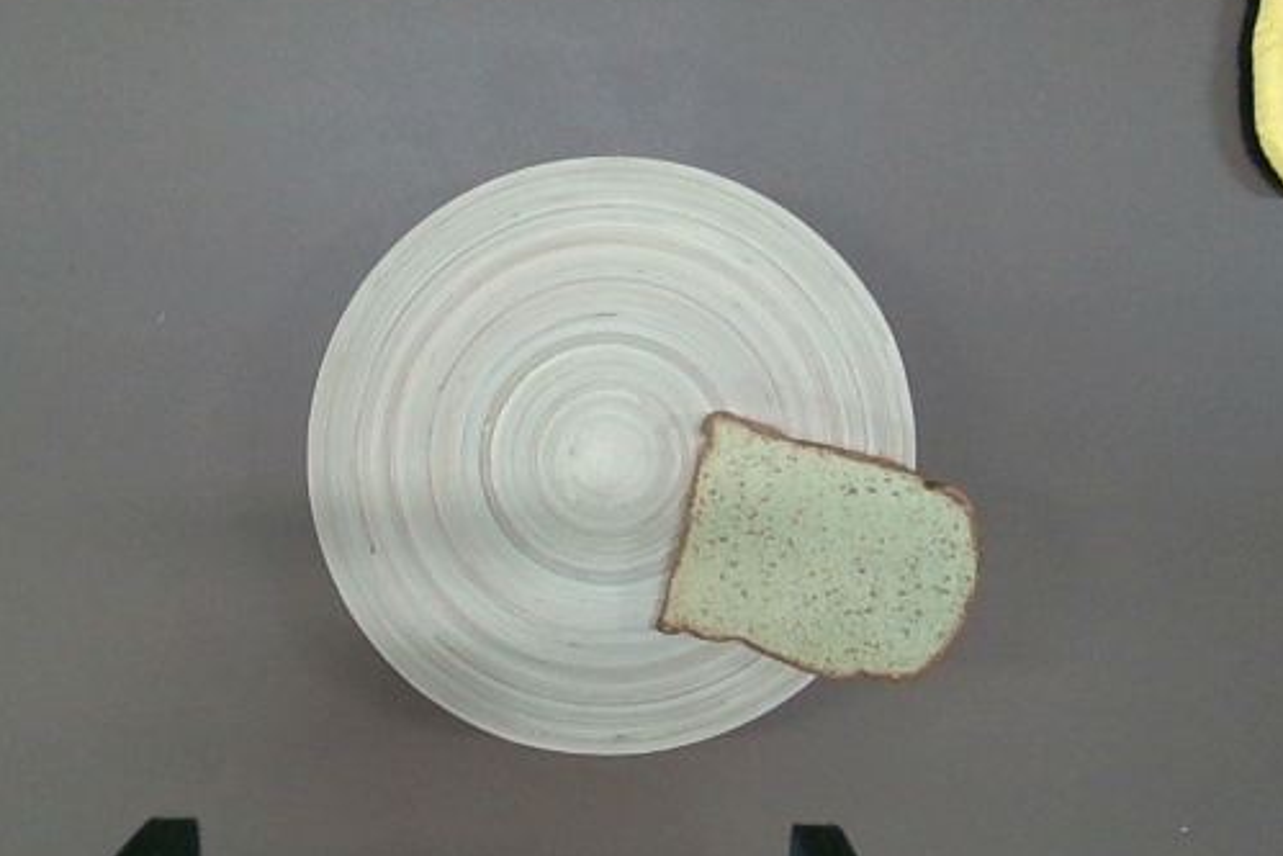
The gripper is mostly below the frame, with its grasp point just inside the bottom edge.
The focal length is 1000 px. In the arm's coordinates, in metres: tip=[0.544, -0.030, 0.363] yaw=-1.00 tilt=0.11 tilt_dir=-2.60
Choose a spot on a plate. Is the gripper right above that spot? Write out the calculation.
Plate: at (530, 363)
Where the gripper would land: (545, 451)
Gap right in the picture ≈ -0.006 m
Gap up in the picture ≈ 0.046 m
Picture right, in the arm's axes = (cos(yaw), sin(yaw)) = (cos(-1.00), sin(-1.00)) = (0.540, -0.841)
Picture up, in the arm's axes = (-sin(yaw), cos(yaw)) = (0.841, 0.540)
Move = gap right × picture right + gap up × picture up = -0.006 × (0.540, -0.841) + 0.046 × (0.841, 0.540) = (0.035, 0.030) m
New position = tip + move = (0.544, -0.030) + (0.035, 0.030) = (0.579, 0.000) m
Distance to move = √(0.035² + 0.030²) = 0.046 m
Lined up (within 0.02 m)? 0.046 ≥ 0.02, so no
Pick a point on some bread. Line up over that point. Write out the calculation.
Bread: at (826, 559)
Where the gripper would land: (545, 451)
Gap right in the picture ≈ 0.137 m
Gap up in the picture ≈ -0.048 m
Picture right, in the arm's axes = (cos(yaw), sin(yaw)) = (cos(-1.00), sin(-1.00)) = (0.540, -0.841)
Picture up, in the arm's axes = (-sin(yaw), cos(yaw)) = (0.841, 0.540)
Move = gap right × picture right + gap up × picture up = 0.137 × (0.540, -0.841) + (-0.048) × (0.841, 0.540) = (0.034, -0.141) m
New position = tip + move = (0.544, -0.030) + (0.034, -0.141) = (0.578, -0.171) m
Distance to move = √(0.034² + (-0.141)²) = 0.145 m
Already lined up (within 0.02 m)? 0.145 ≥ 0.02, so no
